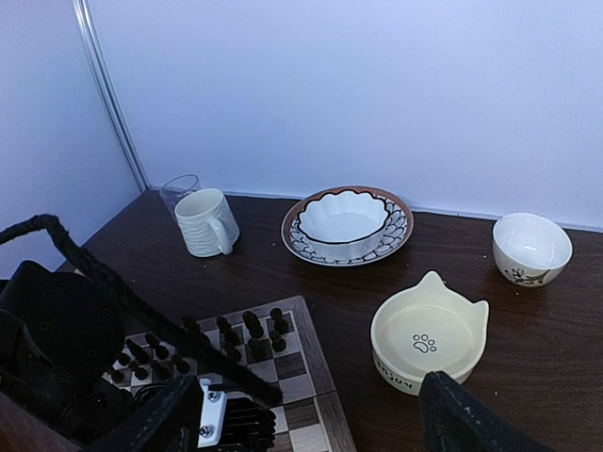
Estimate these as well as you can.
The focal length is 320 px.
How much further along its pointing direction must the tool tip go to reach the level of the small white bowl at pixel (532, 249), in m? 0.274
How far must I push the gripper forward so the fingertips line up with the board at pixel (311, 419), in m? 0.106
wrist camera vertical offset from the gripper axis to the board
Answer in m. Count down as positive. 0.191
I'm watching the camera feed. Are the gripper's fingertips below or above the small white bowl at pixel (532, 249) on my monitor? below
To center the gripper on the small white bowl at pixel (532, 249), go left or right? right
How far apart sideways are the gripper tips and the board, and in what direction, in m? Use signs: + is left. -0.003
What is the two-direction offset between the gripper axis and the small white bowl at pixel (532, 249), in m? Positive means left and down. -0.326, 0.100
